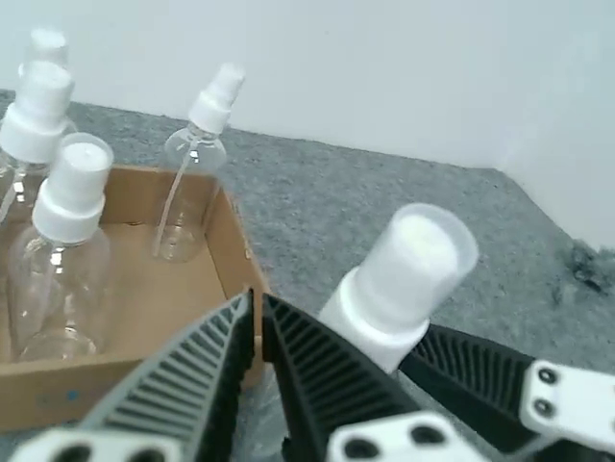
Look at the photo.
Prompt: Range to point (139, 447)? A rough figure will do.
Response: 0.07 m

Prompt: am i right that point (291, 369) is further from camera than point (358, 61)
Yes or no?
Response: No

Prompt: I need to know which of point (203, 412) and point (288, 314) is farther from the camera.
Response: Point (288, 314)

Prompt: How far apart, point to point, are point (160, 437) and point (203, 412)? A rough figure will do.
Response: 0.01 m

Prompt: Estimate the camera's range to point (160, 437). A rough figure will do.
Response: 0.07 m

